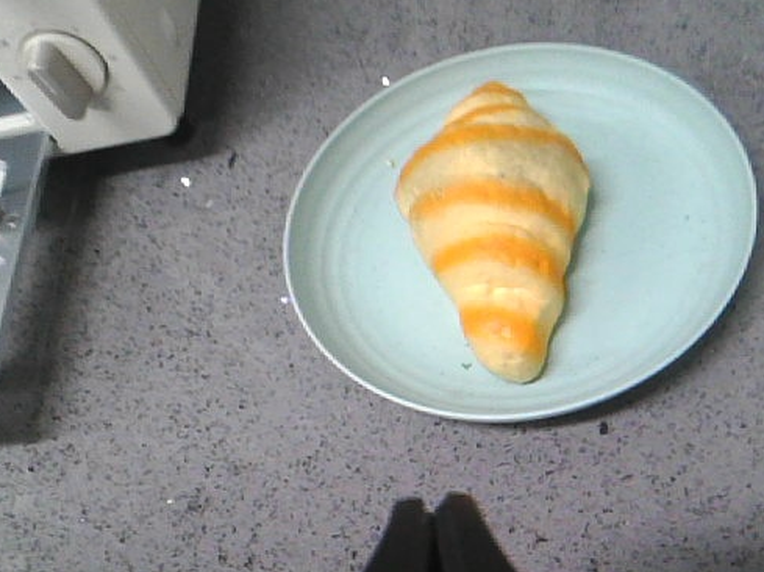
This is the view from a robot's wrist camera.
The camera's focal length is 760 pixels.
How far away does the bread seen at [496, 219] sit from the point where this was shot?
The depth is 30.7 centimeters.
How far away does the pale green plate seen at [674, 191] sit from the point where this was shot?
The depth is 34.2 centimeters.
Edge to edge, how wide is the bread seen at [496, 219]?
Best guess: 7.9 centimeters.
